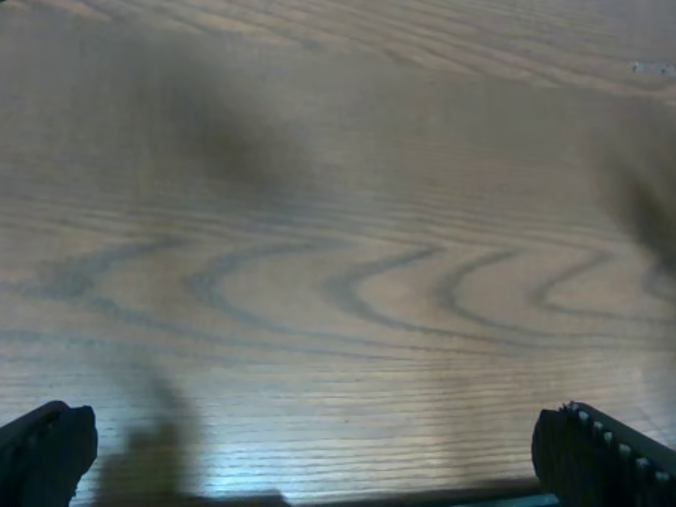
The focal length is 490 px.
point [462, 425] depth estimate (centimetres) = 40.7
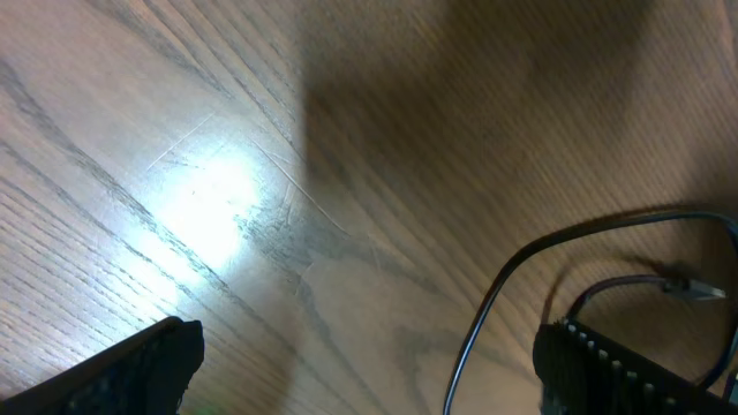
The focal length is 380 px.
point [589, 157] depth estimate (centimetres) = 18.8
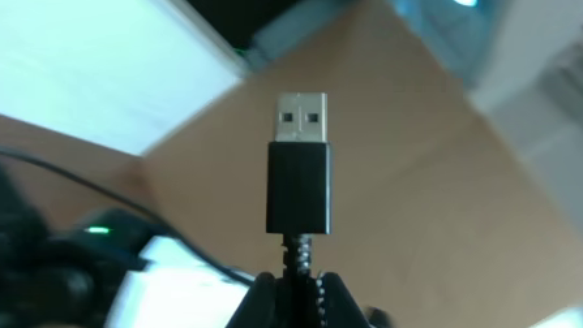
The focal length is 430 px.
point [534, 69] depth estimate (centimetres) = 268.8
